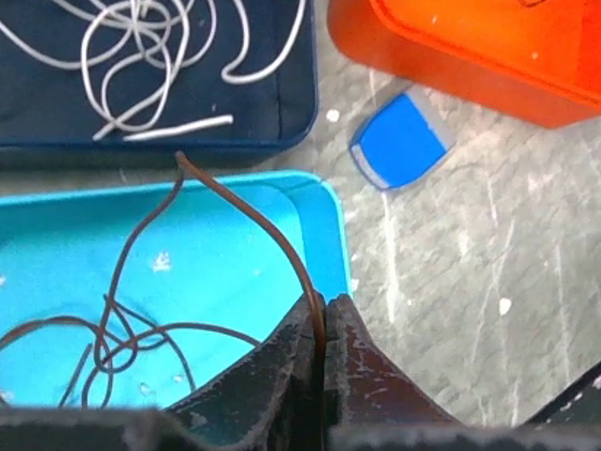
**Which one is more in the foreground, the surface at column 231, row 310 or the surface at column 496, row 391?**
The surface at column 231, row 310

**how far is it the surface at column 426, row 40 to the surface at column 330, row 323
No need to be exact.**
235mm

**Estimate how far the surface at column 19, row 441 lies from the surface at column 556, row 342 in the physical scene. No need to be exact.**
414mm

